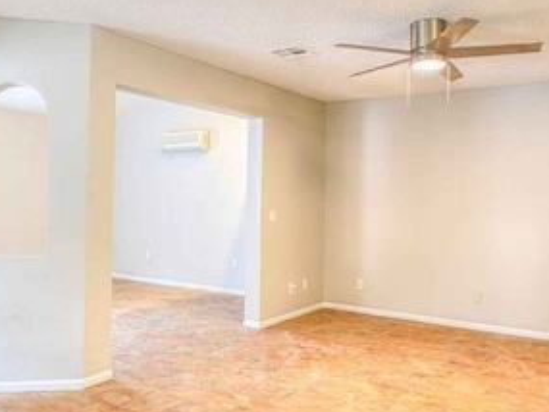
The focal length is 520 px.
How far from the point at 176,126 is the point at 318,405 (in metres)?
5.69

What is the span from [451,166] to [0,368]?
190 inches

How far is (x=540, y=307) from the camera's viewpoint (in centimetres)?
552

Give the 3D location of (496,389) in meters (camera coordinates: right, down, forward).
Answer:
(1.63, 1.35, 4.01)

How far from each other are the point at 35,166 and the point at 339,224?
4974mm

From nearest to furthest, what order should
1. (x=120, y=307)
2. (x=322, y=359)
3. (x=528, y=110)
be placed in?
(x=322, y=359), (x=528, y=110), (x=120, y=307)

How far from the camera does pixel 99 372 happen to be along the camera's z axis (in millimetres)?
3907

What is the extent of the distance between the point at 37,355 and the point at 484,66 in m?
4.46

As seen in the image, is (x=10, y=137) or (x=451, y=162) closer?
(x=451, y=162)

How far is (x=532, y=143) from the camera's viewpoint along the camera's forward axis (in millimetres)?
5540

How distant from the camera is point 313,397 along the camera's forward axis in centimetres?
377

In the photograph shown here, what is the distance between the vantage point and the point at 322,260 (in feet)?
22.3

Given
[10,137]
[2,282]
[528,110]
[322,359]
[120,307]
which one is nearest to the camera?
[2,282]

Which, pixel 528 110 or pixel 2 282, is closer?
pixel 2 282

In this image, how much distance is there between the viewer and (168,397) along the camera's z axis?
3687 millimetres

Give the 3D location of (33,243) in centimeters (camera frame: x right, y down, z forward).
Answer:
(-392, 59, 838)

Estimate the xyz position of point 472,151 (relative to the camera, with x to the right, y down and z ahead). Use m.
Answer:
(2.17, -0.62, 5.85)

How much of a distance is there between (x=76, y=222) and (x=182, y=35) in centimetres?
161

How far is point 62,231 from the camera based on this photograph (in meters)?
3.71

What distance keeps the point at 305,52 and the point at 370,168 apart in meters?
2.40

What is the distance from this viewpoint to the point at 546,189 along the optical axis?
548cm

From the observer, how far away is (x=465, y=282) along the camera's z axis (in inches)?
233

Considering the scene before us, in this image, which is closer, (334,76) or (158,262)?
(334,76)
